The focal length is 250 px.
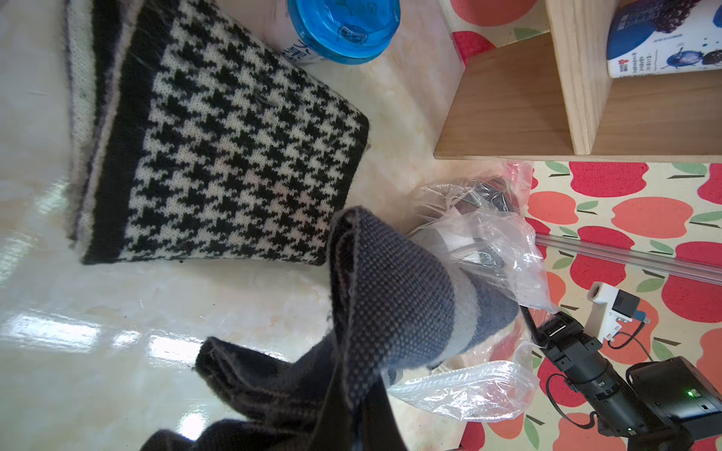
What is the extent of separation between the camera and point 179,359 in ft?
0.80

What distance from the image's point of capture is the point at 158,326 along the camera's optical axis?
229mm

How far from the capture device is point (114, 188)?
17.2cm

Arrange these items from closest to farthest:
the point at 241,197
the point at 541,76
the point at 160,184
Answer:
the point at 160,184
the point at 241,197
the point at 541,76

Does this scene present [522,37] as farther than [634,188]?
No

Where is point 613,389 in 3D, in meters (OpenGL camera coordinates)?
(0.338, -0.206, -0.331)

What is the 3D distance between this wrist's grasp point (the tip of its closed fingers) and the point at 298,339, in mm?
263

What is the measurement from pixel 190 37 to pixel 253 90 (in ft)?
0.16

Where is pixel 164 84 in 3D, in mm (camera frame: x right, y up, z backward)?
(-134, 89, -175)

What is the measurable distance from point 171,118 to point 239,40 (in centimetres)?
7.6

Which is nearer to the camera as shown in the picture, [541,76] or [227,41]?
[227,41]

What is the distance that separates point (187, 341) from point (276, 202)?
15.5cm

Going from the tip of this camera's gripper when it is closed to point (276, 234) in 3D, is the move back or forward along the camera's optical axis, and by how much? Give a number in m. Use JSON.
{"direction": "forward", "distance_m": 0.146}

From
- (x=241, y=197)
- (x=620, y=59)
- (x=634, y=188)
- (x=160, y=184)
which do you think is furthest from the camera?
(x=634, y=188)

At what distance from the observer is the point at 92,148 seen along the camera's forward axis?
0.18 metres

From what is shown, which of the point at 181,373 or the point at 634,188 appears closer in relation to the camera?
the point at 181,373

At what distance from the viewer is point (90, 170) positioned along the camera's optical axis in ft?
0.58

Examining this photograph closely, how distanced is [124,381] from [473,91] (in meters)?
0.57

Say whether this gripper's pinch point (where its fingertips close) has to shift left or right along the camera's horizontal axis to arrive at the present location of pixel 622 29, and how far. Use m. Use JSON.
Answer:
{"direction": "right", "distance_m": 0.256}

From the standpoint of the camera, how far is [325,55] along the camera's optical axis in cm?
19.2

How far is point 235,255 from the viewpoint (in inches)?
8.99

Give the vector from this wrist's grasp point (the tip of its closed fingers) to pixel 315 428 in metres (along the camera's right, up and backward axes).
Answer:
(-0.010, 0.002, 0.033)

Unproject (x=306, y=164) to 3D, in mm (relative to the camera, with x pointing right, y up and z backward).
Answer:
(-50, 53, -249)

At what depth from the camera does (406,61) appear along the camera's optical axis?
1.203 ft

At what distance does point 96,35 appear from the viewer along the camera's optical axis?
0.564ft

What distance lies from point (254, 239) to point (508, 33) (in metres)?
0.49

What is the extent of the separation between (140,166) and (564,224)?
1.04 meters
